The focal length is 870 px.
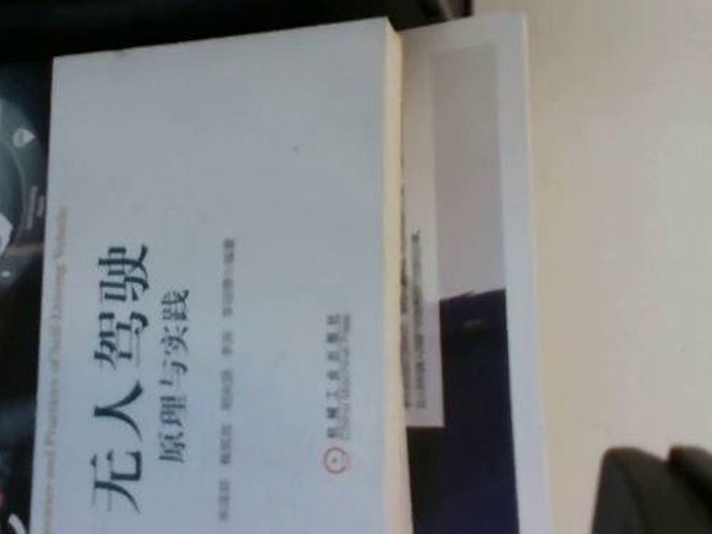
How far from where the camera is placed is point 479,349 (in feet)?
0.80

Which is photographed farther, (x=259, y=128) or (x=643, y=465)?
(x=259, y=128)

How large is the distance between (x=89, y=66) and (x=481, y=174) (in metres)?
0.12

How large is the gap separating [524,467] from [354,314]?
62 millimetres

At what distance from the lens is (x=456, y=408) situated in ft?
0.79

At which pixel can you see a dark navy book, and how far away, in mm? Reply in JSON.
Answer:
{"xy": [468, 448], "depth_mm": 239}

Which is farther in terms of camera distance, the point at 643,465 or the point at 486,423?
the point at 486,423

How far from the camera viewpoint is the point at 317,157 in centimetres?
23.4

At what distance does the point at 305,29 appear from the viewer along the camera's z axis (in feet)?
0.79

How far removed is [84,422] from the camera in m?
0.24

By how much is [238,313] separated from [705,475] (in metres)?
0.15

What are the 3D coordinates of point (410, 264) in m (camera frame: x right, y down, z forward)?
(0.016, -0.001, 0.252)

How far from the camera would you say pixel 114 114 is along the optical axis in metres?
0.26

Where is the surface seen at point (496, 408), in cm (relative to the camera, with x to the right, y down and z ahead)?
(3.8, 3.8, 23.9)

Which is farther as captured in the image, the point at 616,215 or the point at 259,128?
the point at 616,215

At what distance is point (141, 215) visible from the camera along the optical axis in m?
0.25

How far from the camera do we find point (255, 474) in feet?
0.74

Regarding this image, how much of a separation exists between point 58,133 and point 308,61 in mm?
81
